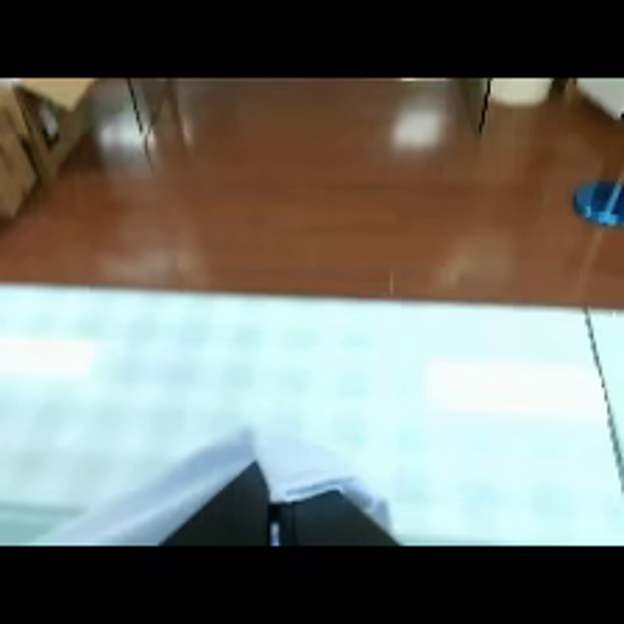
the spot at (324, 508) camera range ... 15.0 cm
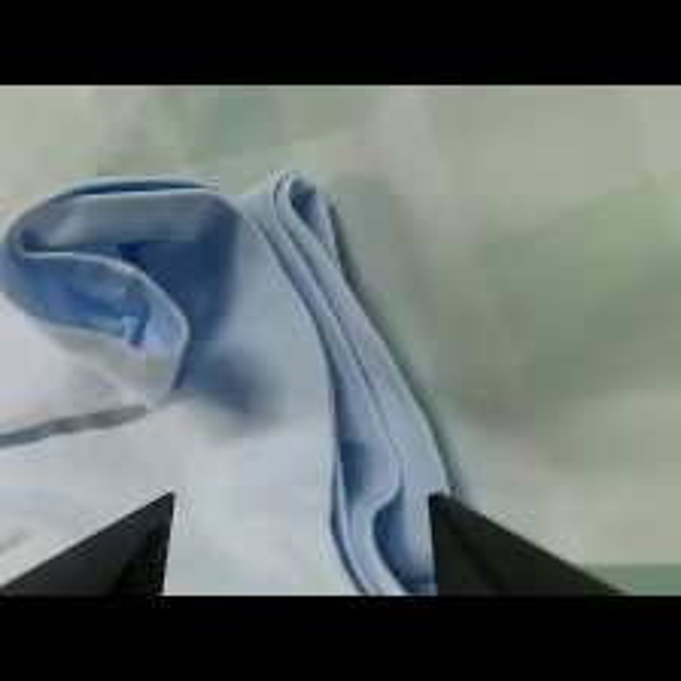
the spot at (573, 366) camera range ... 15.7 cm
